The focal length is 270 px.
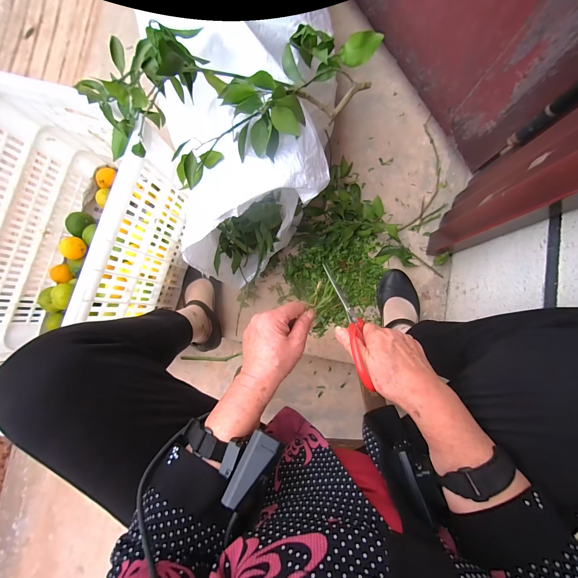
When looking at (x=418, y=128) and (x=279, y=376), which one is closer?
(x=279, y=376)

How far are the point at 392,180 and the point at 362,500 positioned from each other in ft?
2.233

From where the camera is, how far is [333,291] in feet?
2.198

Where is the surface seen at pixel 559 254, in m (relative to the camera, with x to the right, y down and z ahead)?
(0.376, -0.048, 0.375)

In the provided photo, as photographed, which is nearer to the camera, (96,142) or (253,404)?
(253,404)

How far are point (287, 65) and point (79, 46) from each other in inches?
34.22

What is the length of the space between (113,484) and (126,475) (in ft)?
0.044

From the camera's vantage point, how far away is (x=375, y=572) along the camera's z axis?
190mm

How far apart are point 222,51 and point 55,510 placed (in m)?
1.236

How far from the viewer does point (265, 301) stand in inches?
27.41

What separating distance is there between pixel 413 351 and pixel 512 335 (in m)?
0.105

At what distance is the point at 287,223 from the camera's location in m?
0.605

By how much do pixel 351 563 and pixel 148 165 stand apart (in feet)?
1.924

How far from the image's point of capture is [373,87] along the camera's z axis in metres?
0.716

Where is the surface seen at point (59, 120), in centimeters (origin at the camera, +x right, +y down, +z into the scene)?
(-45.8, -33.6, 53.8)

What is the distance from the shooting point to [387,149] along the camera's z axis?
69.4 cm

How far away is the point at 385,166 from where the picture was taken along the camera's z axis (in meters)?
0.696

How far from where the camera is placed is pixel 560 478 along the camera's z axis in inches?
10.08

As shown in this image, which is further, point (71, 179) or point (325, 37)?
point (71, 179)

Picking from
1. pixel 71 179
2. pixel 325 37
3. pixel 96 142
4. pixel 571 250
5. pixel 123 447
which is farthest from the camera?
pixel 71 179

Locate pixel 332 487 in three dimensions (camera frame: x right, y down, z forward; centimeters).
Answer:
(4.6, 20.7, 28.2)

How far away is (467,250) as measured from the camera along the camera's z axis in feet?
1.947

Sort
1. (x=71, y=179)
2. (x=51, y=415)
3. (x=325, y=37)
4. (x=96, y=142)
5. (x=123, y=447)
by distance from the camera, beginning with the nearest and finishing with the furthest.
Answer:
(x=51, y=415) < (x=123, y=447) < (x=325, y=37) < (x=96, y=142) < (x=71, y=179)
